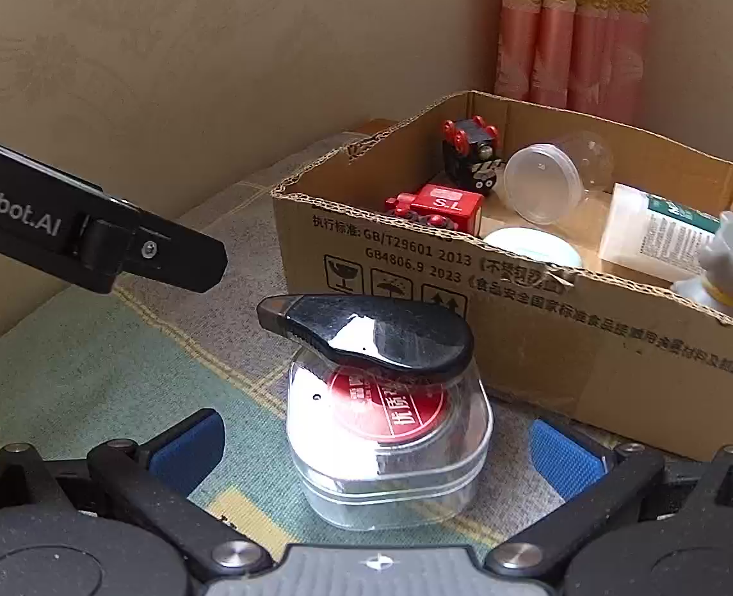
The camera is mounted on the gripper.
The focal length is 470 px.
Which of these is closer to the viewer: the black correction tape dispenser near (x=370, y=331) or pixel (x=280, y=127)? Tell me briefly. -> The black correction tape dispenser near (x=370, y=331) is closer to the camera.
How far is the red label near (x=389, y=431) from where the picture was taken? Tell me briefly. -> 159 mm, roughly.
Compute the depth of the cardboard box near (x=639, y=354) in camera coordinates. Tell me briefly. -> About 159 mm from the camera.
between pixel (x=719, y=105) and pixel (x=637, y=406) which is further from camera
Tell me briefly. -> The more distant is pixel (x=719, y=105).
Where along the depth axis is pixel (x=625, y=43), counting from the camera? Tell me briefly. -> About 786 mm.
Which one is more distant from the lens: pixel (x=376, y=305) or pixel (x=12, y=318)? Tell me briefly. -> The more distant is pixel (x=12, y=318).
What's the distance to pixel (x=226, y=67) from the camera position? Tell me briefly. -> The camera is 359 mm from pixel (x=226, y=67).
